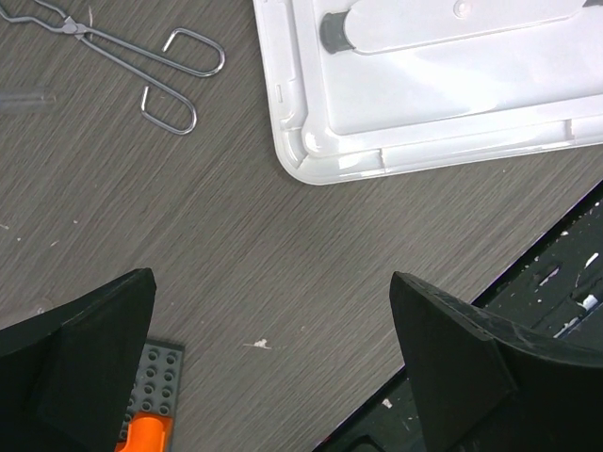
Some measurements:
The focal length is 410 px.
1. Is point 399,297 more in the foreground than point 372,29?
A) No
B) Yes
B
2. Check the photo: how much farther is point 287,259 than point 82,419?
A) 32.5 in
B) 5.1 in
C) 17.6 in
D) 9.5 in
D
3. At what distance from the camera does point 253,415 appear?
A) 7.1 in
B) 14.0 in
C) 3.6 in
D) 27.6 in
B
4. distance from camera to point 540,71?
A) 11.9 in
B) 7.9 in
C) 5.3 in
A
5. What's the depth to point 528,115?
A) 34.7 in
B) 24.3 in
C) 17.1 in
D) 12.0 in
D
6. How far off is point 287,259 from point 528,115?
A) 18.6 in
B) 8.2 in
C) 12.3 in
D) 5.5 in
B
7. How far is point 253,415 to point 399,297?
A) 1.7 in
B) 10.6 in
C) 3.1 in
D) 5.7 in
B
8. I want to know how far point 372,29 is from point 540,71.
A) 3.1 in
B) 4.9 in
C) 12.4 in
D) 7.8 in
B
